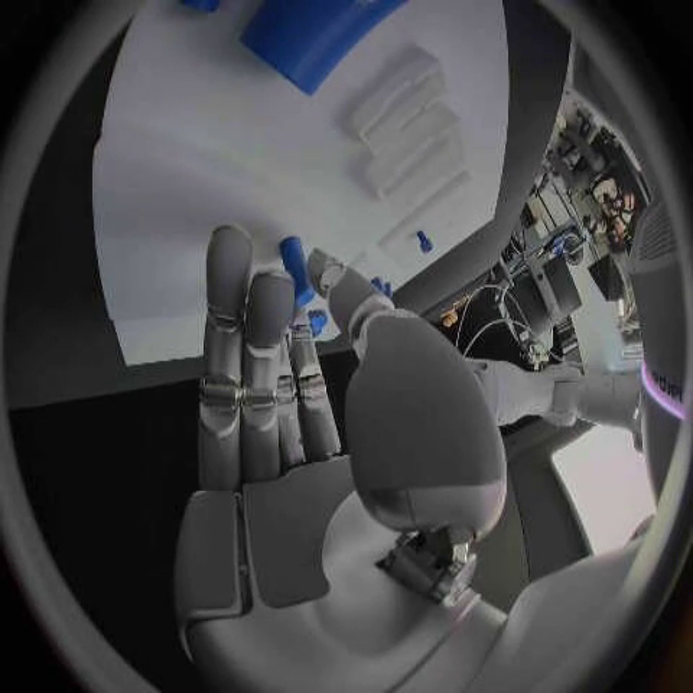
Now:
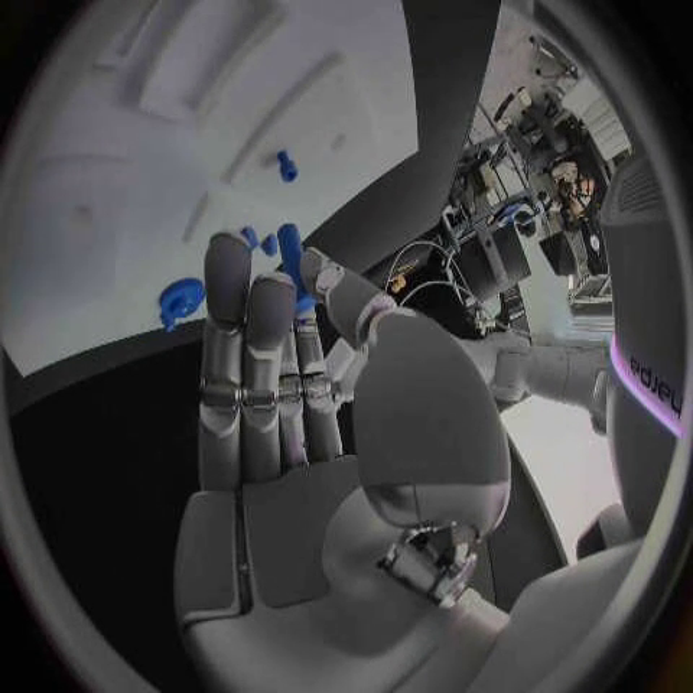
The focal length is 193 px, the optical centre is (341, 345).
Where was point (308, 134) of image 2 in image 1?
[436, 217]
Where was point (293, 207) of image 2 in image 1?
[408, 262]
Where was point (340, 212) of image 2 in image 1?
[431, 265]
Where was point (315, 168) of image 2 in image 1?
[431, 237]
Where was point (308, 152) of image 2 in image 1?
[431, 227]
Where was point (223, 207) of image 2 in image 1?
[369, 260]
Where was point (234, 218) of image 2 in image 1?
[372, 269]
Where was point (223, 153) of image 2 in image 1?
[386, 224]
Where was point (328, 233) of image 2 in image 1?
[418, 280]
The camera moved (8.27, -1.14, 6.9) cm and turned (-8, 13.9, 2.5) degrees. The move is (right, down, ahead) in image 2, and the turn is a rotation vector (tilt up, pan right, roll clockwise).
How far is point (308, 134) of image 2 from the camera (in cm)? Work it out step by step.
Match in image 1: (436, 217)
Lens distortion: too large to triangulate
Depth by eye ≈ 11.9 cm
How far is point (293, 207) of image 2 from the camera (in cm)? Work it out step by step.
Match in image 1: (408, 262)
Lens distortion: too large to triangulate
Depth by eye ≈ 19.7 cm
